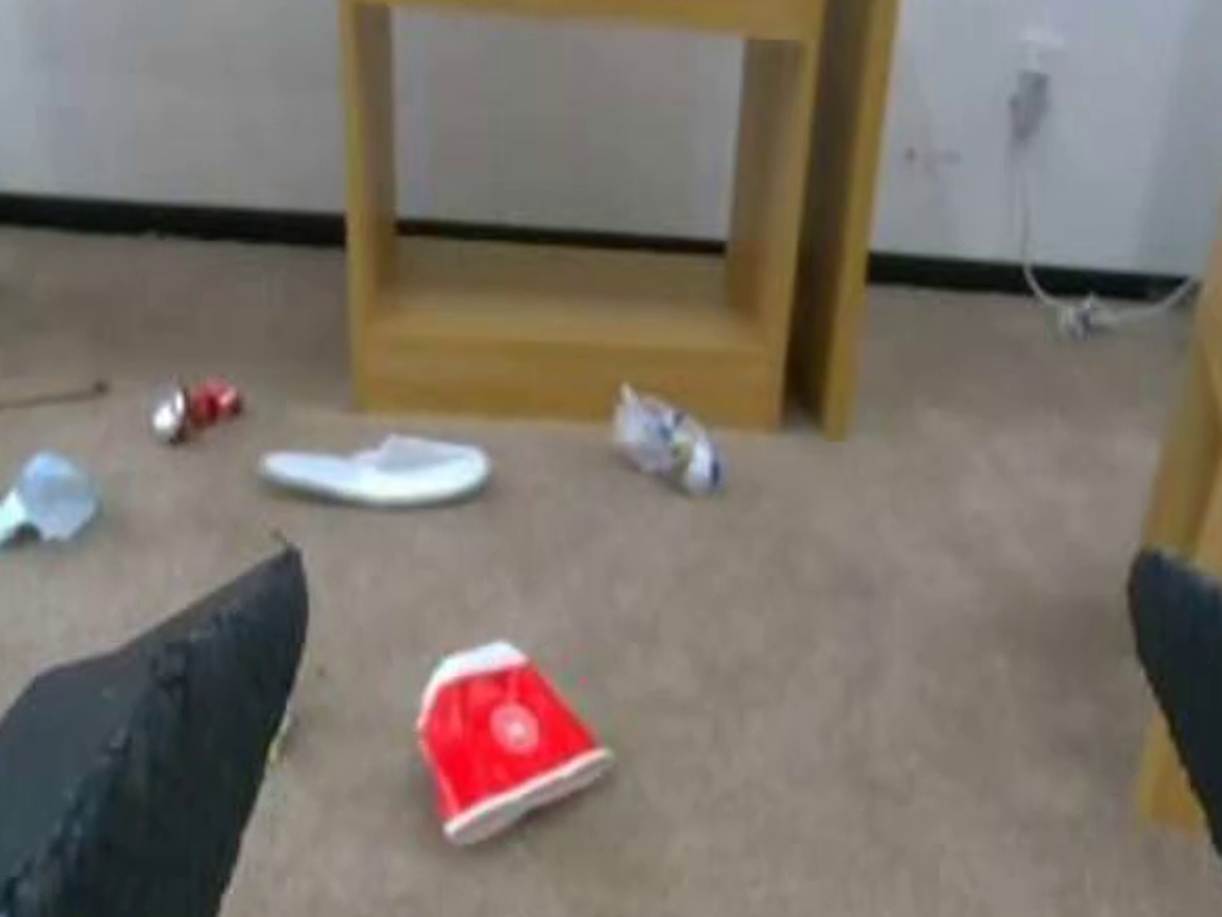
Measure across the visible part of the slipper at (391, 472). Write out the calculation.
Real size ≈ 25.8 cm
Edge pixels: (260, 472), (488, 472)
Size in the image = 488 - 260 = 228 px
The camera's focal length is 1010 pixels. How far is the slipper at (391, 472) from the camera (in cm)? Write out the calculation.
Distance = focal length × real size / size in the image = 1010 × 25.8 / 228 = 114.3 cm
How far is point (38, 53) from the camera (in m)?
1.74
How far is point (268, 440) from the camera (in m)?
1.26
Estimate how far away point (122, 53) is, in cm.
174.9
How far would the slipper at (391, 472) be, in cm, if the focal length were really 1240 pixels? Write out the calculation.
Distance = focal length × real size / size in the image = 1240 × 25.8 / 228 = 140.3 cm
